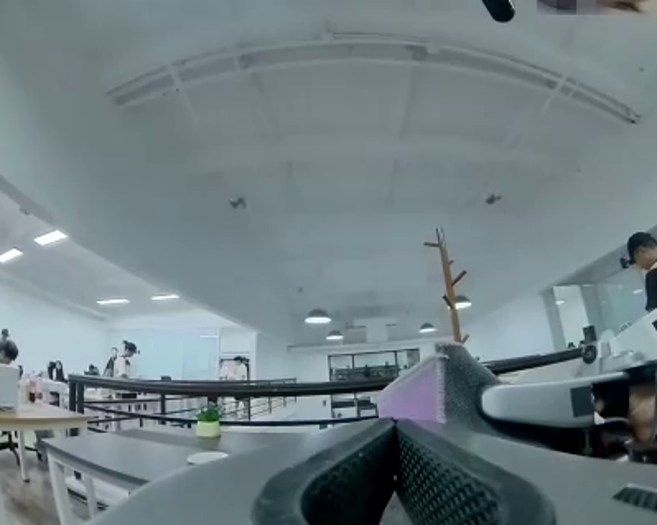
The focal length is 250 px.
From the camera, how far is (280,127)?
2781 mm

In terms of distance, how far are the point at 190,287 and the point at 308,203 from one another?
2.125 m

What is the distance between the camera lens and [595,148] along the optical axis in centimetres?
197.1

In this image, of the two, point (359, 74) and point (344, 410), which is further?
point (344, 410)

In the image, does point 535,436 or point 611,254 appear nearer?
point 535,436

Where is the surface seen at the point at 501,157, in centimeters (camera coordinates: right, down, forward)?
(218.1, -149.1, 269.6)

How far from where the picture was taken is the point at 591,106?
1493 millimetres

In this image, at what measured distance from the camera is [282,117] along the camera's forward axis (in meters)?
2.654

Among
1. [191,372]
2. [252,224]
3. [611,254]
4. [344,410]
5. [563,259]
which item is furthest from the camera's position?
[344,410]

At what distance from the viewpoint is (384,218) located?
4.181 m

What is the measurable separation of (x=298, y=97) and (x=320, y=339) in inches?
223.47

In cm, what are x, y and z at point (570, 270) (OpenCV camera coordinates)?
(362.4, 0.5, 266.8)

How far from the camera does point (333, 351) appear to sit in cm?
636.2

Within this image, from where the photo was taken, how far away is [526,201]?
3328 millimetres

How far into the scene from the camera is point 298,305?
6.810 m

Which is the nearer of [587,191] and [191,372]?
[587,191]

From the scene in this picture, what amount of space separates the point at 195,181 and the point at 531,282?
5.653 m

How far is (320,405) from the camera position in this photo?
7.395 metres

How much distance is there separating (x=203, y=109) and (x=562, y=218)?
489.6 centimetres

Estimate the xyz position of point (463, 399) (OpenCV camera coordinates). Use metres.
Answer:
(0.091, 0.095, 0.139)

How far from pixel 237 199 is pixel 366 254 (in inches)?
124.68

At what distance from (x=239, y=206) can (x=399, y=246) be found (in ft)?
10.599

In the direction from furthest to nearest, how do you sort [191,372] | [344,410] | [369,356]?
[344,410] → [369,356] → [191,372]
